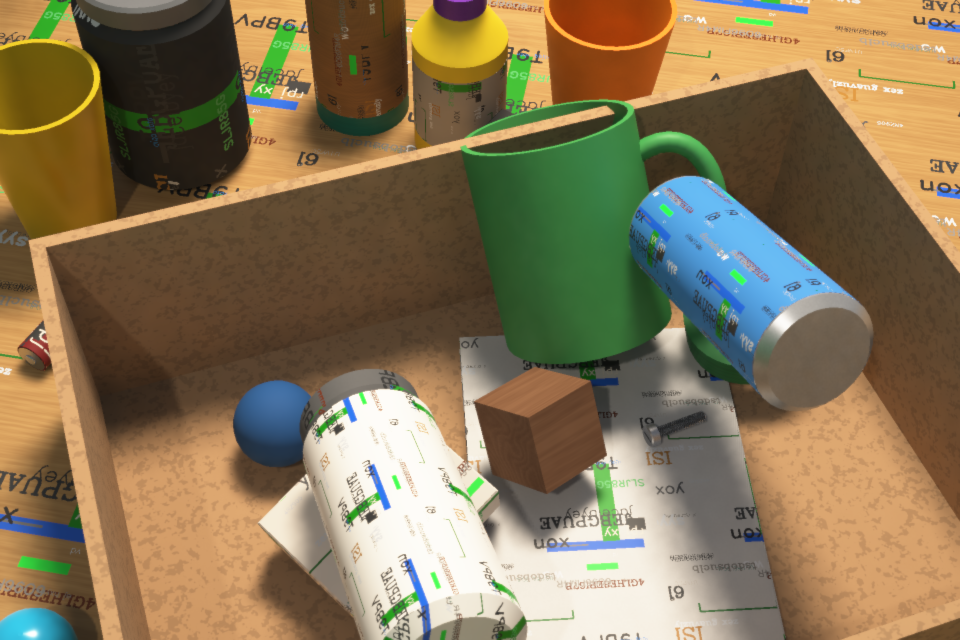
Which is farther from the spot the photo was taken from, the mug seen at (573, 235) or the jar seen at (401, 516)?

mug

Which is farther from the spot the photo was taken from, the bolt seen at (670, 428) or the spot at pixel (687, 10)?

spot at pixel (687, 10)

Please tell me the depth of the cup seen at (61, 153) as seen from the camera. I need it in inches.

27.4

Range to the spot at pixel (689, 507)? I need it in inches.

25.4

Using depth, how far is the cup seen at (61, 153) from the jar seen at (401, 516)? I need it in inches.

12.2

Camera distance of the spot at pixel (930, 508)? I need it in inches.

26.0

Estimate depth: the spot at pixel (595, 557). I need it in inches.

24.7

